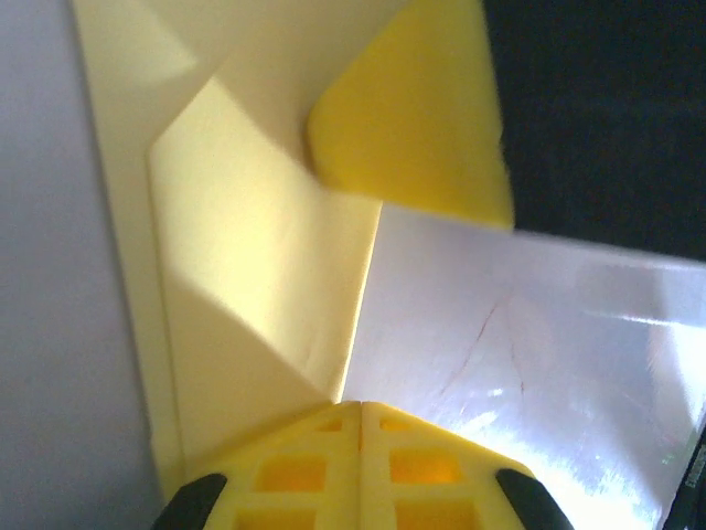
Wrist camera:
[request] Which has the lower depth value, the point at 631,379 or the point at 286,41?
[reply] point at 286,41
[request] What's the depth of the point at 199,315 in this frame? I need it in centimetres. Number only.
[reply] 7.3
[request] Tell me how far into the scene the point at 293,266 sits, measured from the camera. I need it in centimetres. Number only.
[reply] 8.4
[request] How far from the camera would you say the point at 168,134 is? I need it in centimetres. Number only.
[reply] 6.8
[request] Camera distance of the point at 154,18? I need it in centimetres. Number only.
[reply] 6.5
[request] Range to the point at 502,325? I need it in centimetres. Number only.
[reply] 13.5
